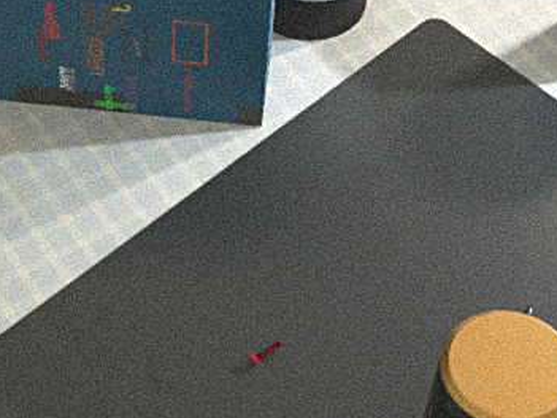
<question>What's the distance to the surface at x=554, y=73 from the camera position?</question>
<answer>108.3 cm</answer>
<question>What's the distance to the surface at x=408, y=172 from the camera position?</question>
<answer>101.9 cm</answer>
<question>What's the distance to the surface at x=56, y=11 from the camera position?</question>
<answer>96.4 cm</answer>
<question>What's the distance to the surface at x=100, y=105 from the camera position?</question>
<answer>103.3 cm</answer>
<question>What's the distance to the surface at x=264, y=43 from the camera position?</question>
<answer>97.1 cm</answer>
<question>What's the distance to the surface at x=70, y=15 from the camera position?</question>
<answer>96.5 cm</answer>
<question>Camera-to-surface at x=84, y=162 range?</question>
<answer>100.9 cm</answer>
